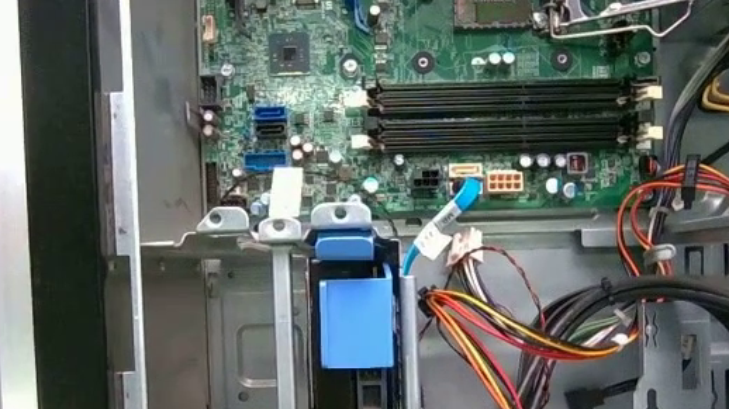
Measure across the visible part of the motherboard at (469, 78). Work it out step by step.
Physical span ≈ 23.7 cm
Endpoints: (200, 78), (650, 78)
Apparent span = 650 - 200 = 450 px
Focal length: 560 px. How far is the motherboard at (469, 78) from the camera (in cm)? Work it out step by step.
Distance from the camera = focal length · physical span / apparent span = 560 · 23.7 / 450 = 29.5 cm
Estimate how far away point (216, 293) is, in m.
0.316
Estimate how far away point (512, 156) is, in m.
0.300
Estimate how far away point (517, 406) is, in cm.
24.7
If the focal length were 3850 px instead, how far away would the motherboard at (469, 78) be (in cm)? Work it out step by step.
Distance from the camera = focal length · physical span / apparent span = 3850 · 23.7 / 450 = 202.8 cm
